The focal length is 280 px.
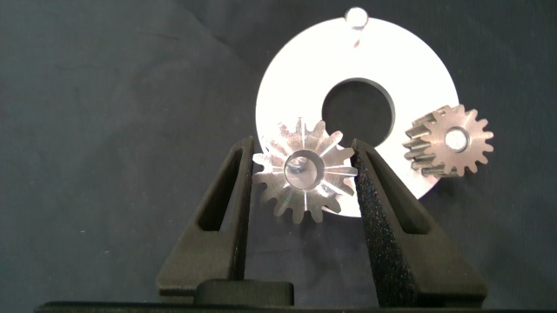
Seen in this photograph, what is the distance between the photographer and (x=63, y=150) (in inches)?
7.71

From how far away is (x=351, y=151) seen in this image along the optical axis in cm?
11.1

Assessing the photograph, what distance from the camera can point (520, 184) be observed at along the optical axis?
19.1 cm

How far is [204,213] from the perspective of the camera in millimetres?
81

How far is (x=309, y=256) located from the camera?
189mm

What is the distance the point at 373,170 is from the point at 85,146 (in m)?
0.194

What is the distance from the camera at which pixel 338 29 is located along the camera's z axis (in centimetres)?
18.9

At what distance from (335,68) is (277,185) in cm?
11.1

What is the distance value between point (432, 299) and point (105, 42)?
240 mm

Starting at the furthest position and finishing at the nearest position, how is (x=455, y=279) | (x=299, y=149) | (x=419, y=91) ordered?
(x=419, y=91) > (x=299, y=149) > (x=455, y=279)

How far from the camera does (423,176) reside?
18.0cm

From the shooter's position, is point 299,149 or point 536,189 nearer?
point 299,149

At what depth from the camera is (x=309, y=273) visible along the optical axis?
0.188 m

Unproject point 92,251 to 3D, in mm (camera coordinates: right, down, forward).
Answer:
(-126, 65, 190)

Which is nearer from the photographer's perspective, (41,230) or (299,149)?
(299,149)

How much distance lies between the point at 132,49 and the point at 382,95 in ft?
0.590

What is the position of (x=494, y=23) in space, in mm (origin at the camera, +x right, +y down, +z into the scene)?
(155, -95, 200)

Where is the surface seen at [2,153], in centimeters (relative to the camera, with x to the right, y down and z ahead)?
(-19.3, -0.2, 19.6)

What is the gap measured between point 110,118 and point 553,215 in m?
0.312

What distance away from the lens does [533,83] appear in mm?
196

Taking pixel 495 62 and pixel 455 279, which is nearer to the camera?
pixel 455 279

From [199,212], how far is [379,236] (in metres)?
0.056

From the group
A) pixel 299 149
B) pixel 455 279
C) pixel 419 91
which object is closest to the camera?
pixel 455 279
